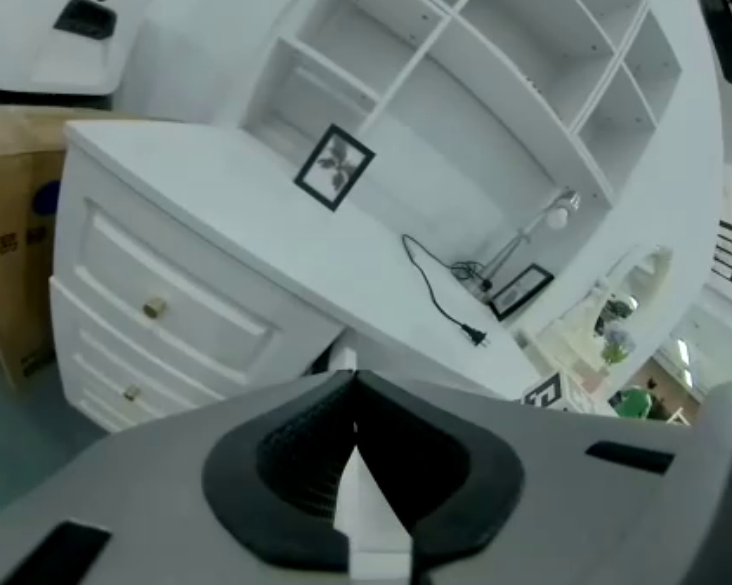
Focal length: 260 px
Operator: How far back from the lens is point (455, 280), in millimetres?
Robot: It's roughly 797 mm from the lens.
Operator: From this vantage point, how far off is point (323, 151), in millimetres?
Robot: That's 478 mm.
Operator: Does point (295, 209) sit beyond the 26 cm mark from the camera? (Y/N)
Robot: Y
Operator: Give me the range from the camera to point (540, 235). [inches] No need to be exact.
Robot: It's 31 in away.
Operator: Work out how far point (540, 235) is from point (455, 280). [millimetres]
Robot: I'd say 346 mm.
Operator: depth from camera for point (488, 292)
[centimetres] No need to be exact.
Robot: Depth: 84 cm.
